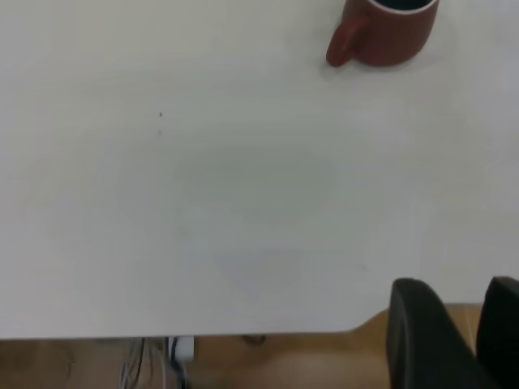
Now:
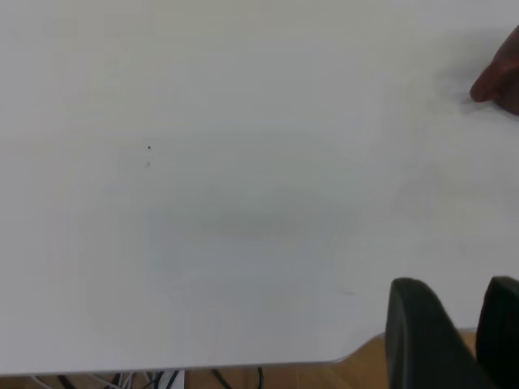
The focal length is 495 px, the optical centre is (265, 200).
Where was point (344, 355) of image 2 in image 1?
[354, 327]
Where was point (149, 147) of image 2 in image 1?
[159, 111]
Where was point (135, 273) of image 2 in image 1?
[148, 242]
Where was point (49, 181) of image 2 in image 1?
[58, 145]
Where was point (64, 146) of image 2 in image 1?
[72, 108]
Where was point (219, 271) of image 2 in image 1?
[231, 241]
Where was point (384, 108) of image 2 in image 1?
[405, 70]
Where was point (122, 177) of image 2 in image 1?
[132, 142]
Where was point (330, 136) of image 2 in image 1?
[347, 101]
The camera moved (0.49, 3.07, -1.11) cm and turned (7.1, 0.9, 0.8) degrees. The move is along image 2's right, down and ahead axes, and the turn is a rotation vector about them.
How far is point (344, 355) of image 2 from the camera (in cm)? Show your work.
In image 1: (354, 327)
Lens distortion: small
Corrected for the turn = (354, 327) rotated by (-7.1, -0.9, -0.8) degrees = (352, 393)
Shift in y = 393 - 355 = 38 px
Pixels from centre = 393 - 200 = 193 px
Depth = (focal length * move down - pixels from centre * move ahead) / shift = (495 * 3.07 - 193 * (-1.11)) / 38 = (1519.65 - (-214.23)) / 38 = 1733.88 / 38 = 45.6 cm
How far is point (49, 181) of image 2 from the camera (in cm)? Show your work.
In image 1: (58, 145)
Lens distortion: small
Corrected for the turn = (58, 145) rotated by (-7.1, -0.9, -0.8) degrees = (50, 209)
Shift in y = 209 - 181 = 28 px
Pixels from centre = 209 - 200 = 9 px
Depth = (focal length * move down - pixels from centre * move ahead) / shift = (495 * 3.07 - 9 * (-1.11)) / 28 = (1519.65 - (-9.99)) / 28 = 1529.64 / 28 = 54.6 cm
